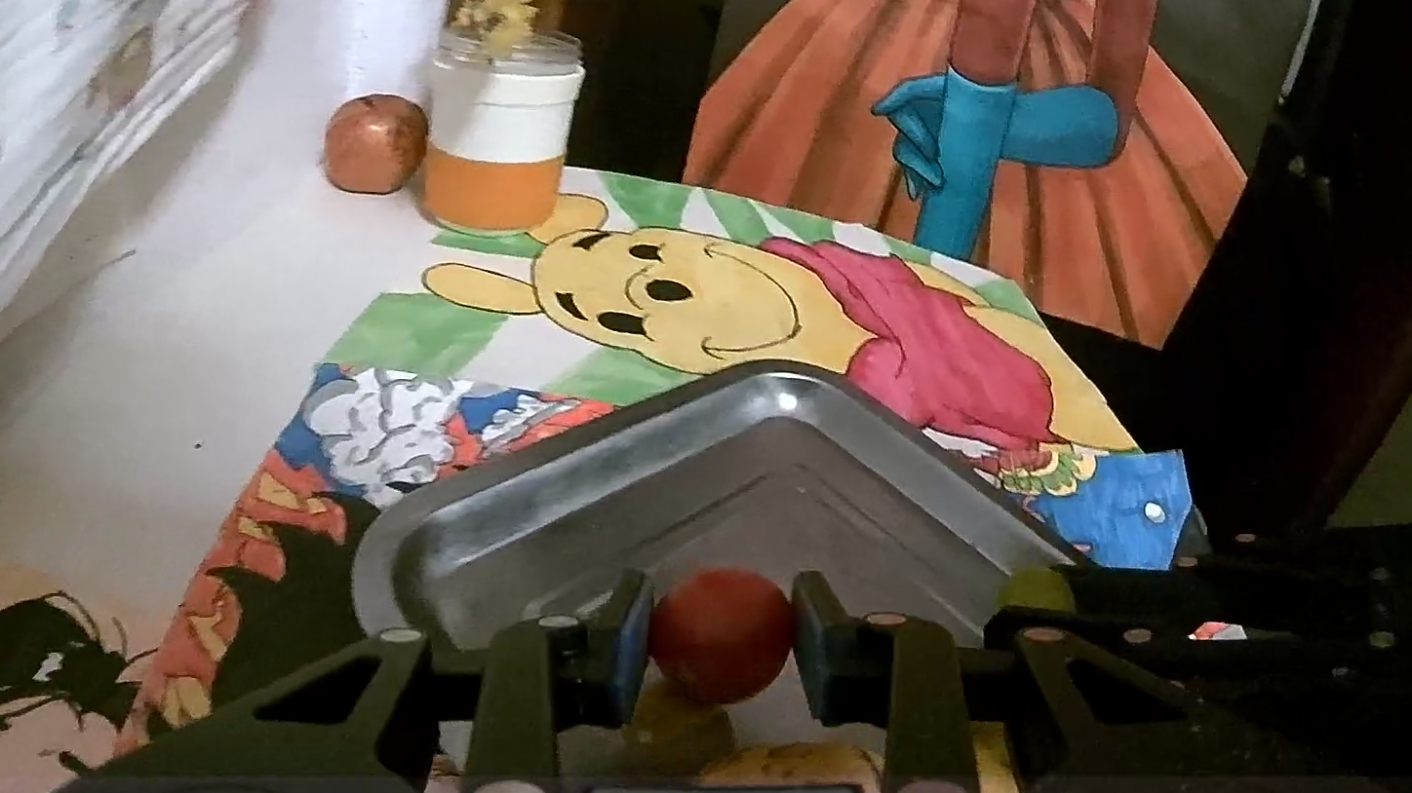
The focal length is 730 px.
### Now find how far the brown fruit at (375,142) is from the red fruit at (720,632). Reply in plain English.
approx 14.0 in

### open gripper how much for the red fruit at (720,632)? Reply in plain English.
1.2 in or so.

### What's the z-distance of the orange-and-white jar from the camera? Reply in plain English.
It's about 13.5 in away.

